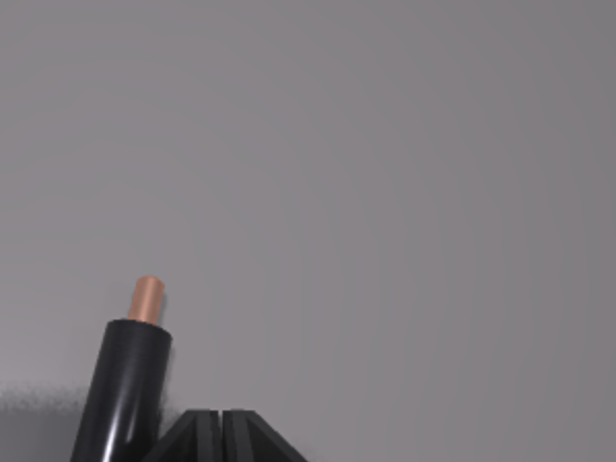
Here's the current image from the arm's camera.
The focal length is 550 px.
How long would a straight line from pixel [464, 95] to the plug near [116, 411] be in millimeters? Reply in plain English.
Somewhere around 148 millimetres.
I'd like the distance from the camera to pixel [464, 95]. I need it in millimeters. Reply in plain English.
187 millimetres from the camera.
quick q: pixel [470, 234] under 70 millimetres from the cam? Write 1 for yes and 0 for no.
0
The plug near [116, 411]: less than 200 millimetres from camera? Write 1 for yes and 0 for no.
1
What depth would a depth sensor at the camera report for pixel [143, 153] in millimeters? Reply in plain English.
Roughly 123 millimetres.
